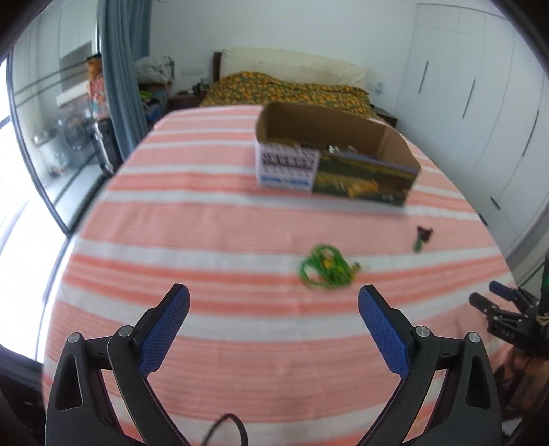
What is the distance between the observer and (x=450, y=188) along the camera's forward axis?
0.439m

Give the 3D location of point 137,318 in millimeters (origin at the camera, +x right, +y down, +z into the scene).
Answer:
(-147, 99, 180)

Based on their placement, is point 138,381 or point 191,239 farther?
point 191,239

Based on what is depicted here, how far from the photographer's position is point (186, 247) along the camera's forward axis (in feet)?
0.824

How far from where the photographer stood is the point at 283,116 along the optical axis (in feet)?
1.396

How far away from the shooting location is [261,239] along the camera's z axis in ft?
0.895

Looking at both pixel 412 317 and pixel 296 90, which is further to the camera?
pixel 296 90

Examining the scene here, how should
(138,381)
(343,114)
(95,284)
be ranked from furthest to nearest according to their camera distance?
(343,114) → (95,284) → (138,381)

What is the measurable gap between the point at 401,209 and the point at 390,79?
2.840 m

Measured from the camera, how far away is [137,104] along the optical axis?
1.323 metres

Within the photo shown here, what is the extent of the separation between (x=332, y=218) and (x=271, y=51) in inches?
90.18

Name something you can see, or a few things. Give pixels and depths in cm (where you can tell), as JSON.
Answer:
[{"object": "green beaded necklace", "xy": [326, 266]}, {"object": "open cardboard box", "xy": [343, 172], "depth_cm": 30.6}, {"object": "yellow patterned cover", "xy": [292, 91], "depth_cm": 181.2}, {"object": "blue curtain", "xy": [120, 75], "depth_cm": 97.9}, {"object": "green pendant", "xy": [423, 236], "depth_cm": 29.7}]

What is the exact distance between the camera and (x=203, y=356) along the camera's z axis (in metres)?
0.167

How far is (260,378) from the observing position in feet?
0.524

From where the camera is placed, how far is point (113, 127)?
1.197 meters

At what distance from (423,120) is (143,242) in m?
2.845

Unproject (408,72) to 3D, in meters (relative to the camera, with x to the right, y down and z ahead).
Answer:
(1.806, -2.048, 1.788)

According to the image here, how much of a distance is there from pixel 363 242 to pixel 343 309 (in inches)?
4.41
